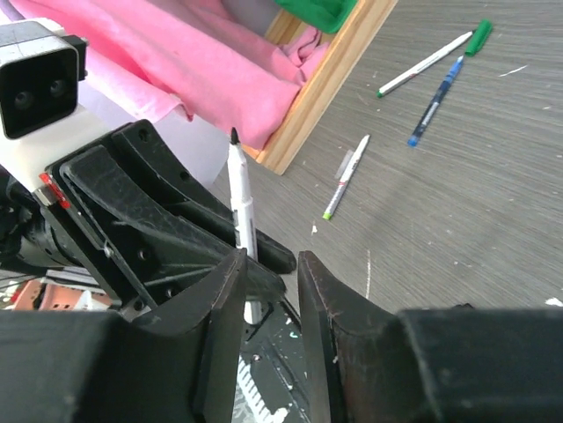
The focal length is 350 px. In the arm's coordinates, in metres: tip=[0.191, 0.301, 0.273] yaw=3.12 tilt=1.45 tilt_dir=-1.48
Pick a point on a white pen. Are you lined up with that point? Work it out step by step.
White pen: pixel (420, 66)
Going straight down, the gripper lands at: (471, 340)
Offset right in the picture: about 0.036 m, after correcting for the viewing angle (in raw pixels, the point is left of the landing spot)
Offset up in the picture: about 0.330 m
Picture right, in the arm's axes = (cos(yaw), sin(yaw)) = (cos(3.12), sin(3.12)) = (-1.000, 0.022)
Picture up, in the arm's axes = (-sin(yaw), cos(yaw)) = (-0.022, -1.000)
Move = offset right * picture right + offset up * picture up = 0.036 * (-1.000, 0.022) + 0.330 * (-0.022, -1.000) = (-0.043, -0.329) m
New position = tip + move = (0.191, 0.301) + (-0.043, -0.329) = (0.148, -0.028) m
Distance to move = sqrt((-0.043)^2 + (-0.329)^2) = 0.332 m
Lined up (within 0.02 m)? 0.332 >= 0.02, so no
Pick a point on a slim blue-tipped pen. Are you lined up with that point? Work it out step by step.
Slim blue-tipped pen: pixel (425, 121)
Going straight down, the gripper lands at: (471, 340)
Offset right in the picture: about 0.020 m, after correcting for the viewing angle (in raw pixels, the point is left of the landing spot)
Offset up in the picture: about 0.246 m
Picture right, in the arm's axes = (cos(yaw), sin(yaw)) = (cos(3.12), sin(3.12)) = (-1.000, 0.022)
Picture up, in the arm's axes = (-sin(yaw), cos(yaw)) = (-0.022, -1.000)
Move = offset right * picture right + offset up * picture up = 0.020 * (-1.000, 0.022) + 0.246 * (-0.022, -1.000) = (-0.025, -0.246) m
New position = tip + move = (0.191, 0.301) + (-0.025, -0.246) = (0.166, 0.055) m
Distance to move = sqrt((-0.025)^2 + (-0.246)^2) = 0.247 m
Lined up (within 0.02 m)? 0.247 >= 0.02, so no
